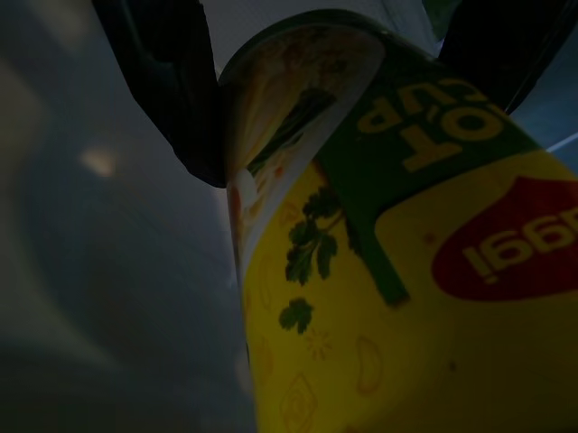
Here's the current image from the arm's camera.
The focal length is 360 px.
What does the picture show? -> A yellow and green Maggi cup is seen upside down between two dark gripper fingers in dim light.
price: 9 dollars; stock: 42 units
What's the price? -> The price is 9 dollars.
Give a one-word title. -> Maggi
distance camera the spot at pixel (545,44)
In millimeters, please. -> 60
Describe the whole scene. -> The photo is dark, with a yellow and green Maggi container filling much of the right side. Its printed label appears upside down and shows green herb leaves and a picture of food. Two dark gripper fingers reach in from the top, and the background on the left is a blurry grey.
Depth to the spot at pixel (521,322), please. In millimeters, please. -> 57
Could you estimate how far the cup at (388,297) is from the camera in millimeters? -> 59
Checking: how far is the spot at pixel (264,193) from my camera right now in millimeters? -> 67
